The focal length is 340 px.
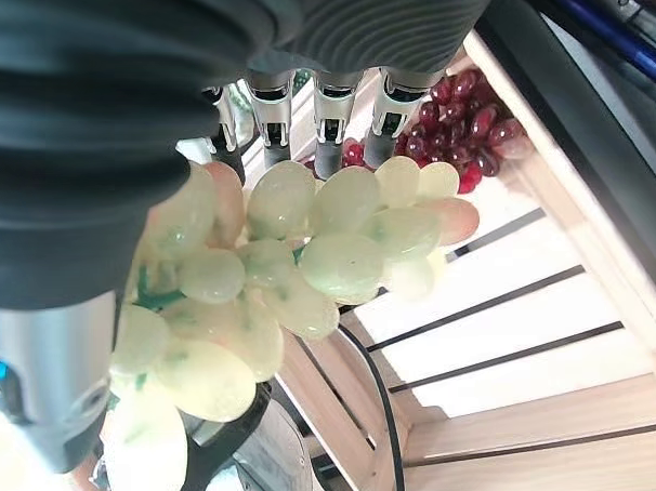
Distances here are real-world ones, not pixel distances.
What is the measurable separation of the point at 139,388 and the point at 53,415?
0.109 feet

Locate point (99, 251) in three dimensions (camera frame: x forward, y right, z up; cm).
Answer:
(5.3, -3.7, -0.1)

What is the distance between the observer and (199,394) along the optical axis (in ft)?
0.320

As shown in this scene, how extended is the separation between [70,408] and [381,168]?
4.45 inches

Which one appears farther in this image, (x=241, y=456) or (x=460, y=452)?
(x=460, y=452)

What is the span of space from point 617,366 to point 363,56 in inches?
17.79

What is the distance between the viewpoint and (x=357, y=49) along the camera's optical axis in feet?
0.263

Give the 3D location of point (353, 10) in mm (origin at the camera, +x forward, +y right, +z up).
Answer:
(69, 5, 46)

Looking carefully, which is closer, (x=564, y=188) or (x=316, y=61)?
(x=316, y=61)

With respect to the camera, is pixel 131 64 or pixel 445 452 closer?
pixel 131 64

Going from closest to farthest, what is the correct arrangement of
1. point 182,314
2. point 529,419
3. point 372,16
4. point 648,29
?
1. point 372,16
2. point 182,314
3. point 648,29
4. point 529,419

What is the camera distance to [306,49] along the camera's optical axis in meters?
0.076

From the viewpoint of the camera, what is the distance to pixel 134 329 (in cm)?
8.6

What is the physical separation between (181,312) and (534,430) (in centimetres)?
45.5

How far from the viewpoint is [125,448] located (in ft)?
0.322

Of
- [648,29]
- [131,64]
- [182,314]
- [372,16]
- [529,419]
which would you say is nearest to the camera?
[131,64]

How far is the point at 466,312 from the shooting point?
424 millimetres

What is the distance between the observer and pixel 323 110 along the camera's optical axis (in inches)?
5.25

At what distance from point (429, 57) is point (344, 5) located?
0.034m

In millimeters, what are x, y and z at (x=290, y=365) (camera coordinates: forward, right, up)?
(439, -50, -157)

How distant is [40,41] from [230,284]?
0.073 m

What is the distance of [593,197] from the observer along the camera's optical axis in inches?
9.51

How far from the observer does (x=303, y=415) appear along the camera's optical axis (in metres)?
0.419
